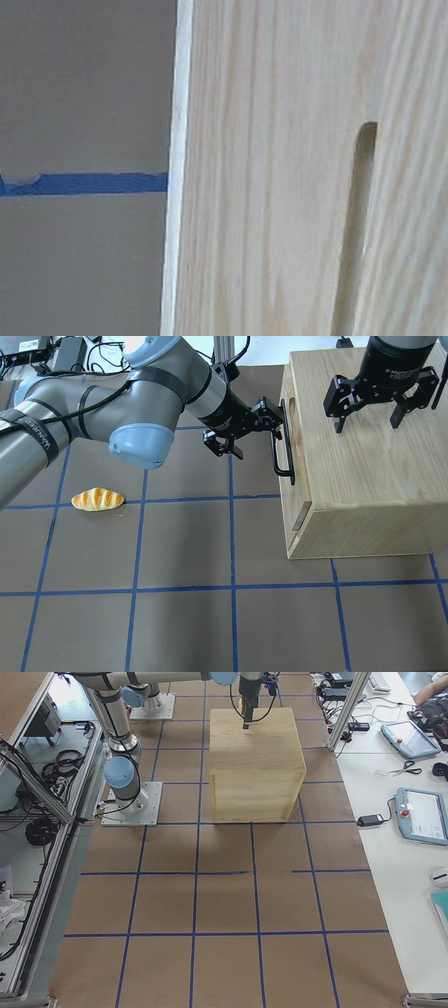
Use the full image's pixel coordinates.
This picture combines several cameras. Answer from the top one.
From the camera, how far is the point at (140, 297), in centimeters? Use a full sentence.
The point at (140, 297) is at a depth of 37.7 cm.

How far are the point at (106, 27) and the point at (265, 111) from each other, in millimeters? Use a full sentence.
The straight-line distance between the point at (106, 27) and the point at (265, 111) is 97 mm.

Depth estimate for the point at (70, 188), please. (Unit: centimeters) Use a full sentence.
From the viewpoint of this photo, the point at (70, 188) is 34.8 cm away.

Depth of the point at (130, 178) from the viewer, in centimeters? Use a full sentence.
Looking through the camera, the point at (130, 178) is about 36.1 cm away.

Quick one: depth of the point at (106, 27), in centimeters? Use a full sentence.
Along the camera's viewing axis, the point at (106, 27) is 34.1 cm out.

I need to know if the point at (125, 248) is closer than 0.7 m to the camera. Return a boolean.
true

